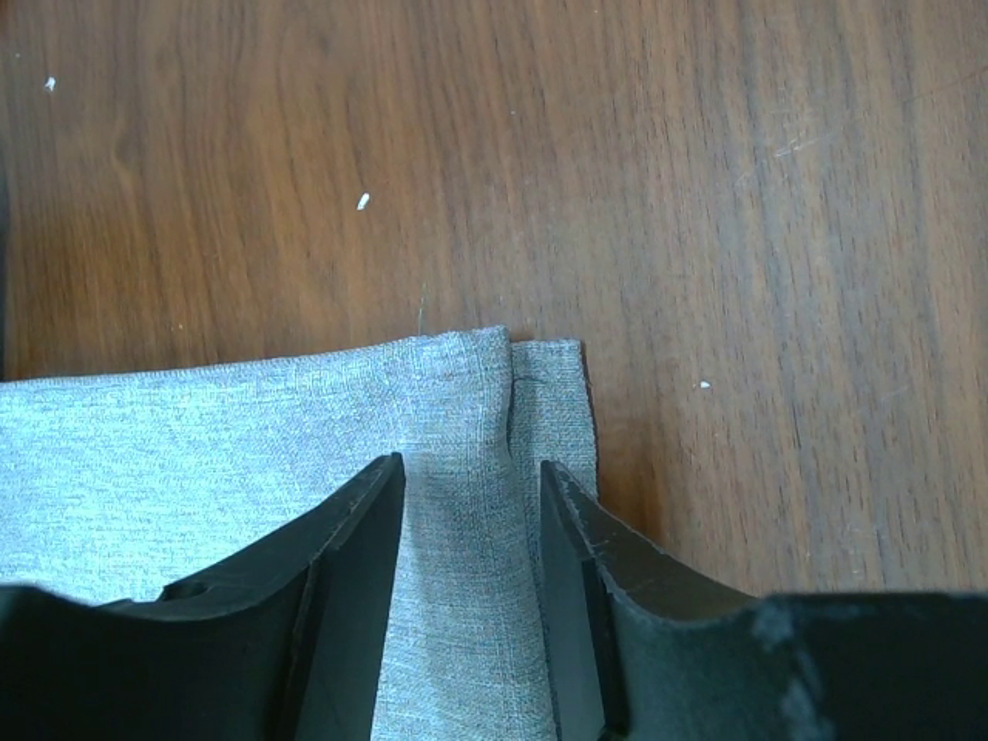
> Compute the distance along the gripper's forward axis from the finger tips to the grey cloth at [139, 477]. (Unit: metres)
approx. 0.018 m
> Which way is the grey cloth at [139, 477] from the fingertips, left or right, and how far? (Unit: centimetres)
10.3 cm left
